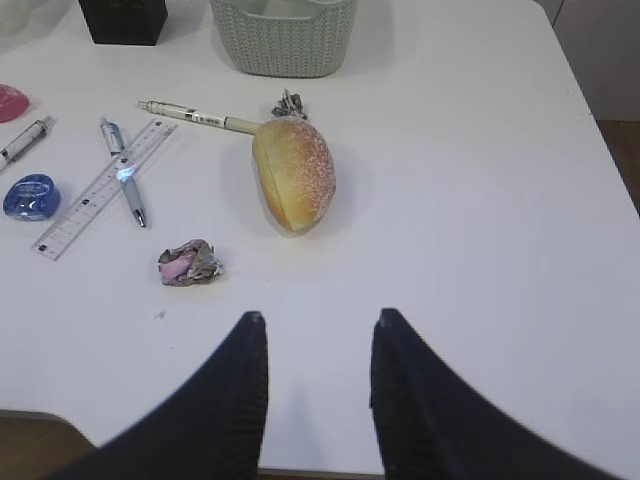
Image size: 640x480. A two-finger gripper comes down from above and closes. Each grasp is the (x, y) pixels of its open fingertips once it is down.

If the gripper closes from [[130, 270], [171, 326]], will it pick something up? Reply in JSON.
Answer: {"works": false, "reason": "misses"}

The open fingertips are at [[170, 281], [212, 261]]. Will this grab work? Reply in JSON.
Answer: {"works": false, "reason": "too_narrow"}

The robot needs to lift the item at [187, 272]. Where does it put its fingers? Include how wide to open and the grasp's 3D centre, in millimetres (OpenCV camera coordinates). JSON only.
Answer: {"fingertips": [[136, 276], [245, 263]], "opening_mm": 82, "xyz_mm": [-100, 38, 377]}

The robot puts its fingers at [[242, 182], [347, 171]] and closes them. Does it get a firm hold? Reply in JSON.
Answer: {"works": true}

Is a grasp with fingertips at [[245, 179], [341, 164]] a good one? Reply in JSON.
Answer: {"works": true}

